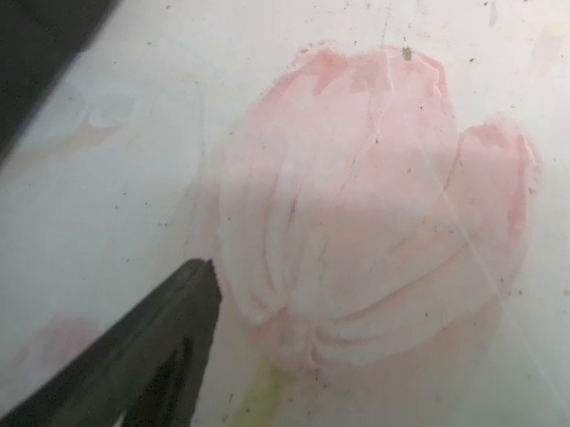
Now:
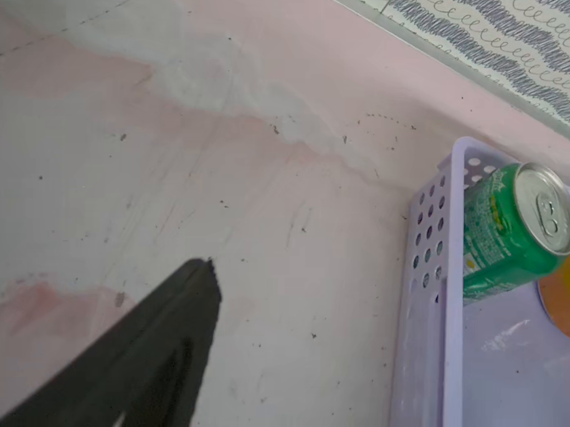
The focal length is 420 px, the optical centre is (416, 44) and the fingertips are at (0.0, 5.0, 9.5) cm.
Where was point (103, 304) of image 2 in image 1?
[392, 60]
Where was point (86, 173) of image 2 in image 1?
out of view
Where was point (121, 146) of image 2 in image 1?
out of view
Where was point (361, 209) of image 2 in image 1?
out of view
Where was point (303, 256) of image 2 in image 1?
out of view
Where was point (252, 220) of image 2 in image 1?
out of view
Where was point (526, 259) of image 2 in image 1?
out of view
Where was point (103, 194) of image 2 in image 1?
out of view
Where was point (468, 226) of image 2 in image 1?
out of view
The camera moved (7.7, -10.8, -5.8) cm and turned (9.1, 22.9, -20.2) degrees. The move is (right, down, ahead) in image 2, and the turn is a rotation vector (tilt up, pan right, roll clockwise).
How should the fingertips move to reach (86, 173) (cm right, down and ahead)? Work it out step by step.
Match in image 1: out of view, so can't triangulate
Estimated depth ≈ 24.0 cm
Right of the camera ≈ -18.8 cm
Down from the camera ≈ 7.0 cm
From the fingertips = (right, down, depth) − fingertips = (-18.8, 7.0, 24.0) − (0.0, 5.0, 9.5) = (-18.8, 2.0, 14.5) cm
Is that point where the fingertips would close? no
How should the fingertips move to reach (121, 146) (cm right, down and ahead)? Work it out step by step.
Match in image 1: out of view, so can't triangulate
Estimated depth ≈ 25.8 cm
Right of the camera ≈ -18.1 cm
Down from the camera ≈ 5.9 cm
From the fingertips = (right, down, depth) − fingertips = (-18.1, 5.9, 25.8) − (0.0, 5.0, 9.5) = (-18.1, 0.9, 16.3) cm
Is that point where the fingertips would close? no
